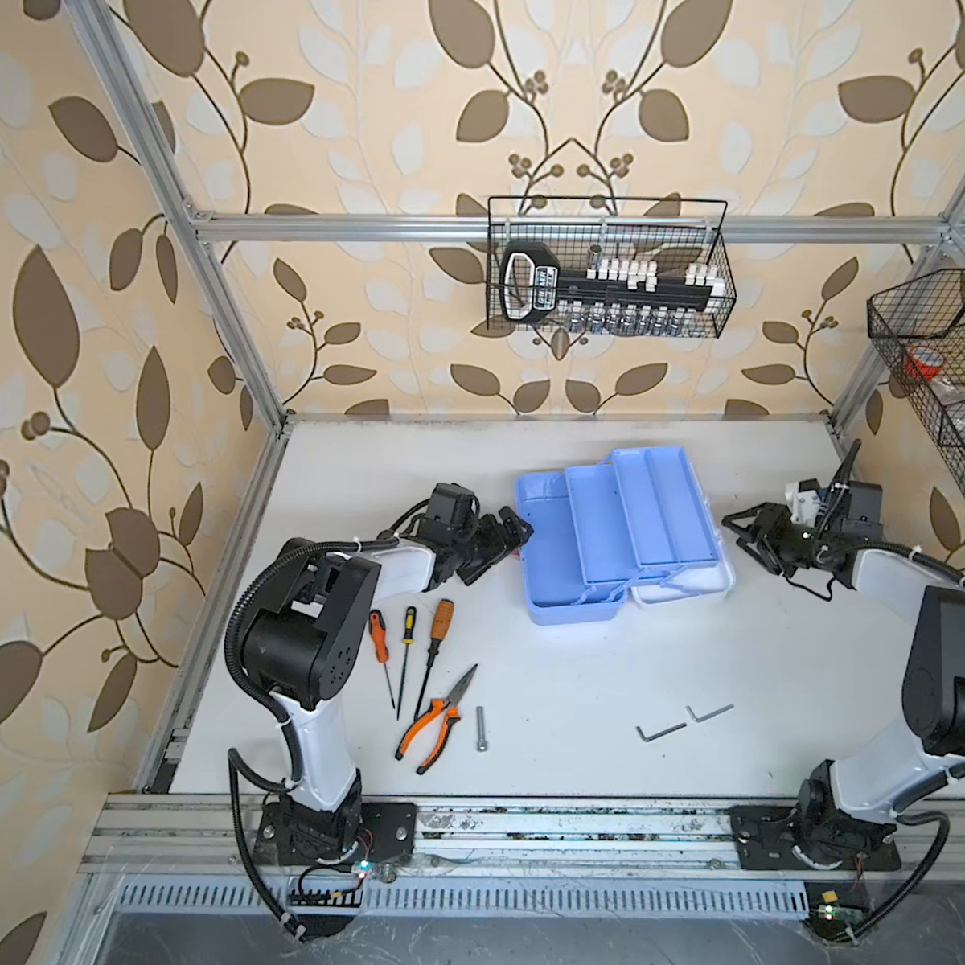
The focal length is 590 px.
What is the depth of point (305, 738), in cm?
56.9
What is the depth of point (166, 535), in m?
0.913
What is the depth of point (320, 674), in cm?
49.9
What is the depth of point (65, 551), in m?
0.716
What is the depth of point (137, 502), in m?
0.839
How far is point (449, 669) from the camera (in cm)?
89.8
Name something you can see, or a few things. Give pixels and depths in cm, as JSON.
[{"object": "black socket set holder", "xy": [611, 295], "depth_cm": 85.2}, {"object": "red capped clear bottle", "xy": [926, 366], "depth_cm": 82.1}, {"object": "aluminium frame", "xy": [943, 234], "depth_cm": 92.7}]
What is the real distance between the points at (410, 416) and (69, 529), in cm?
64.5
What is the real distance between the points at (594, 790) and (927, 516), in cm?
73.3
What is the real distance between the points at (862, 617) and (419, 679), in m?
0.711
